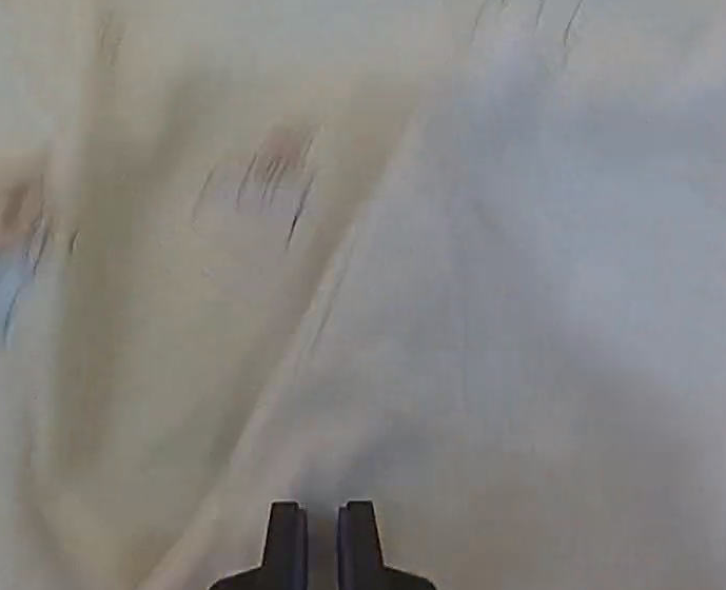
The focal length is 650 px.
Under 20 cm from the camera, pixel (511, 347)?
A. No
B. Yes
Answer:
B.
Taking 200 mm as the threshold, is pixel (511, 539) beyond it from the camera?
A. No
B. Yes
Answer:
A.
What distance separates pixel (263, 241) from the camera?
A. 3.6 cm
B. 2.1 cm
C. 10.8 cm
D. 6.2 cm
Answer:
C.
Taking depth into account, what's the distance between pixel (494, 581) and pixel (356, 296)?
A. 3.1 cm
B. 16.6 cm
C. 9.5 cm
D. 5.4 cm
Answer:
D.
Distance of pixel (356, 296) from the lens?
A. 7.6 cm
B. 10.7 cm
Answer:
B.
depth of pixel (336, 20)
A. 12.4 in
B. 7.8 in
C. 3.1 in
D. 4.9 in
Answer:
D.
